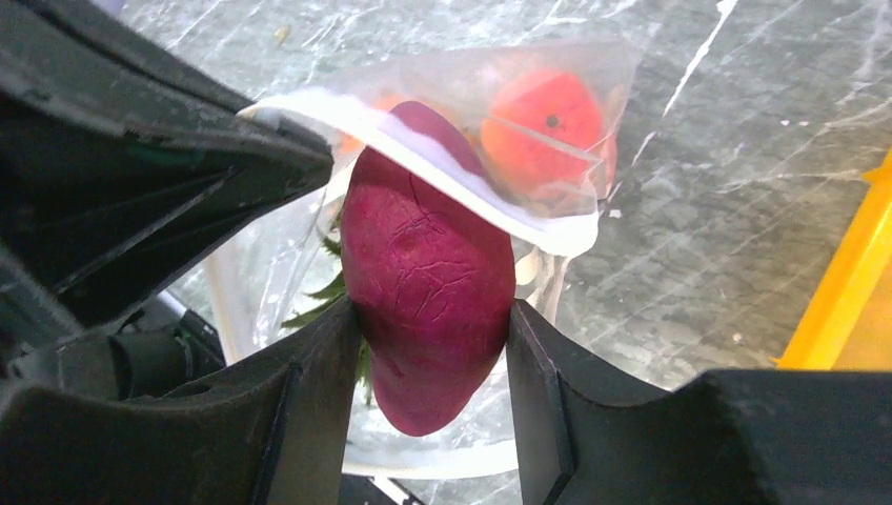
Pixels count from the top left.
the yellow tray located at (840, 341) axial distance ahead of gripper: 31mm
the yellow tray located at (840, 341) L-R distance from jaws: 202mm to the right
